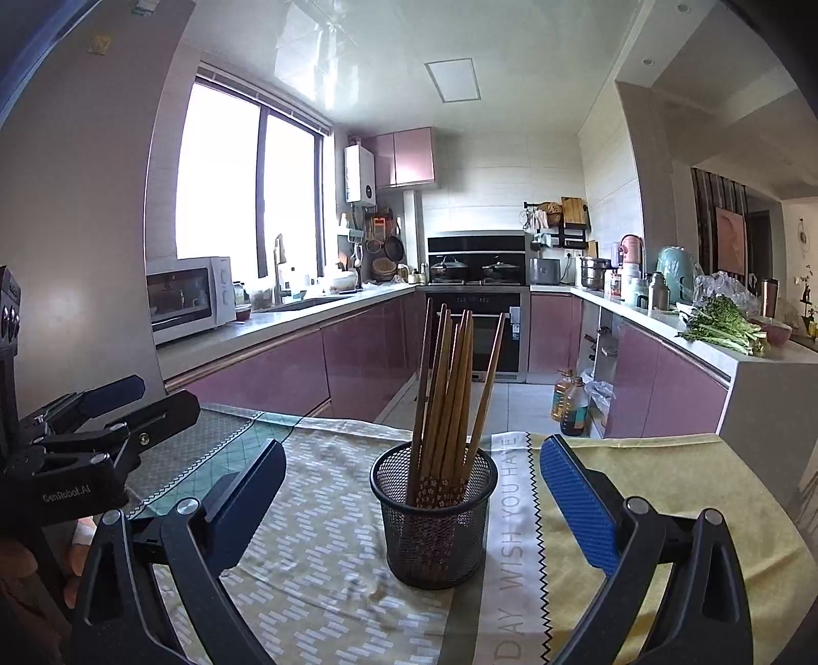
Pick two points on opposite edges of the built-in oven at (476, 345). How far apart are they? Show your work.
Real size ≈ 77.4 cm
Edges: (475, 379), (478, 285)
Size in pixels = sqrt((478 - 475)^2 + (379 - 285)^2) = 94 px
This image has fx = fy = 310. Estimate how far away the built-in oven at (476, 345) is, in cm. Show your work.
Depth = focal length * real size / size in pixels = 310 * 77.4 / 94 = 255.3 cm
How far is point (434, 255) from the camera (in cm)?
277.2
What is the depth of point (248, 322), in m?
1.083
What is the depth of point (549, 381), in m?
2.398
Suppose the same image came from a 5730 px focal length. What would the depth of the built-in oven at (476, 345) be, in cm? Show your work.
Depth = focal length * real size / size in pixels = 5730 * 77.4 / 94 = 4718.1 cm
